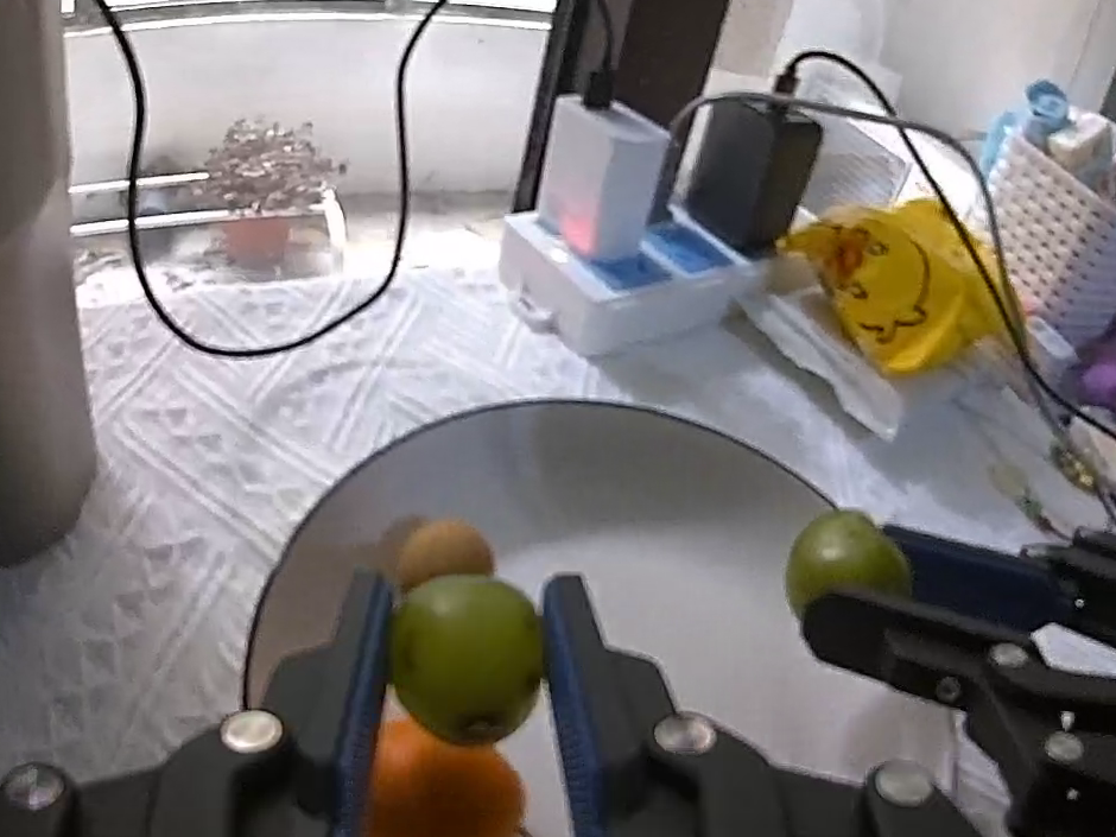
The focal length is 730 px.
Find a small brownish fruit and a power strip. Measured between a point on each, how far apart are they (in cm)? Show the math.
Small brownish fruit: at (450, 553), depth ≈ 17.0 cm
Power strip: at (622, 268), depth ≈ 28.1 cm
Offset across the image ≈ 11.3 cm
Depth offset = 28.1 - 17.0 = 11.1 cm
Straight-line distance = √(offset across the image² + depth offset²) = √(11.3² + 11.1²) = 15.8 cm
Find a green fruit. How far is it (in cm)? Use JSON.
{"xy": [468, 660], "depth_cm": 10.4}
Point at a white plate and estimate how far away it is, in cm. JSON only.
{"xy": [705, 506], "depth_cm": 20.9}
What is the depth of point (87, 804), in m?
0.07
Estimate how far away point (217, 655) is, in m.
0.17
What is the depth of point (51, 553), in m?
0.18
